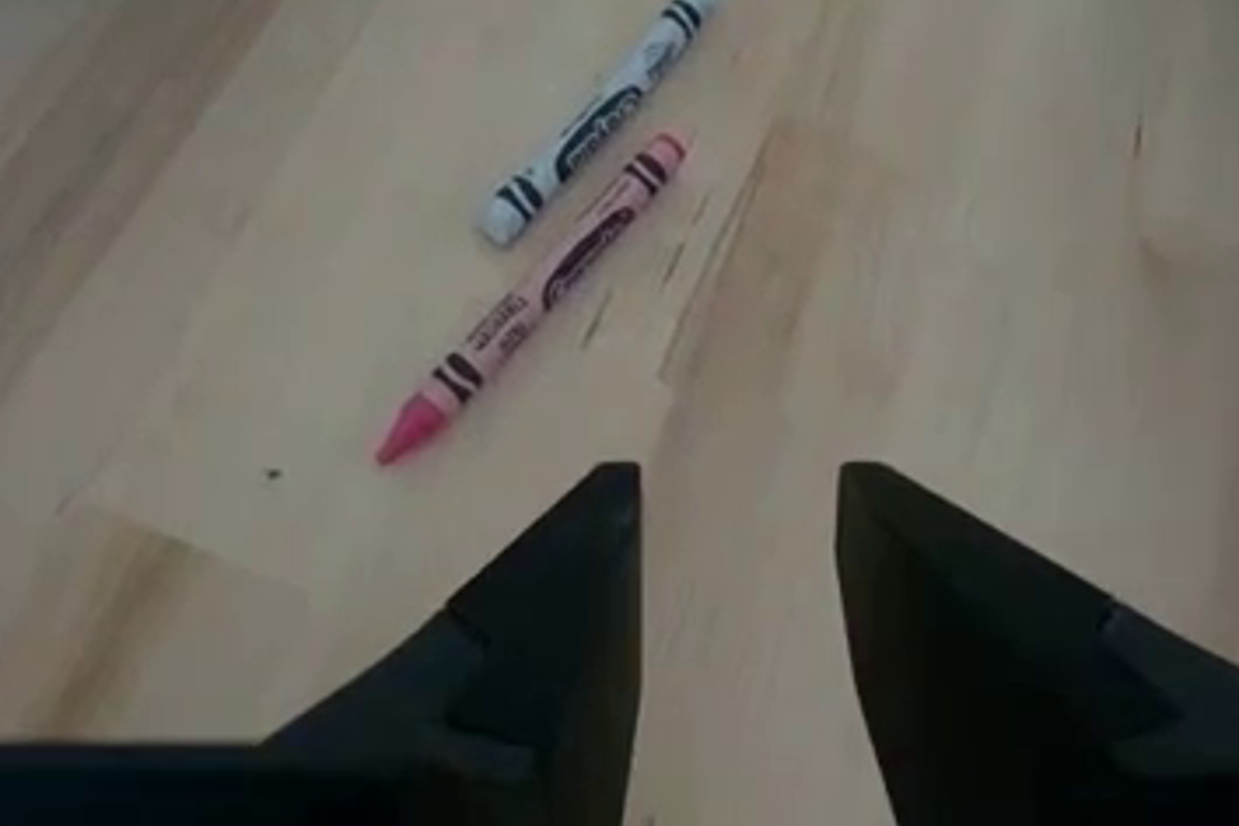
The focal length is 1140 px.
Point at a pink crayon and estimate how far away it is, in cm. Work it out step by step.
Position in the image: (498, 334)
Opposite edges: (379, 463), (681, 142)
Apparent span = √((681 − 379)² + (463 − 142)²) = 441 px
Physical span ≈ 9.4 cm
Distance = focal length × physical span / apparent span = 1140 × 9.4 / 441 = 24.3 cm
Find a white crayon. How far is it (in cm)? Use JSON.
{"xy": [523, 194], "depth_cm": 23.7}
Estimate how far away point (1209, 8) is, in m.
0.306
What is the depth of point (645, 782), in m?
0.207
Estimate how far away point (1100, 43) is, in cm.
29.3
